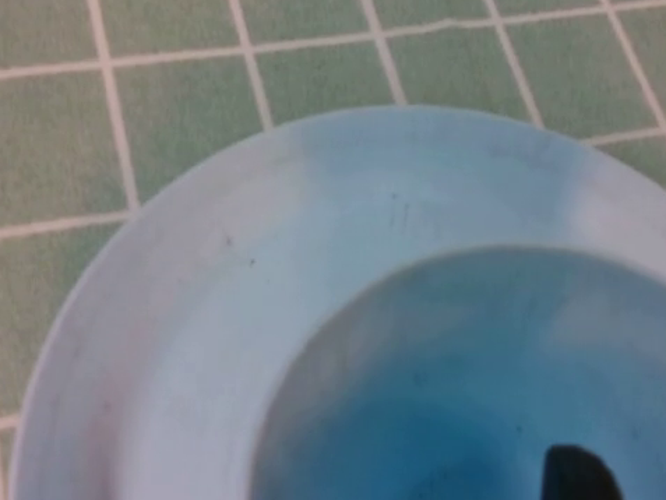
Operator: How far is the point at 300,116 from where the picture was taken?
Options: 9.6 in | 4.6 in
Robot: 9.6 in
Operator: How far is the point at 208,32 from where the picture was taken?
Options: 89.0 in | 43.0 in | 10.0 in | 20.7 in
Robot: 10.0 in
Operator: How far is the point at 559,166 from where the picture was taken?
Options: 2.4 in | 4.7 in | 9.3 in | 1.2 in
Robot: 9.3 in
Operator: How far is the point at 67,437 from where the picture was taken?
Options: 4.6 in | 7.5 in | 2.8 in | 1.7 in
Robot: 7.5 in
Operator: How far is the point at 479,168 from where the picture was taken?
Options: 9.3 in | 19.5 in
Robot: 9.3 in
Operator: How far is the point at 278,362 from where the picture was taken?
Options: 5.7 in | 3.9 in | 2.7 in | 8.2 in
Robot: 8.2 in
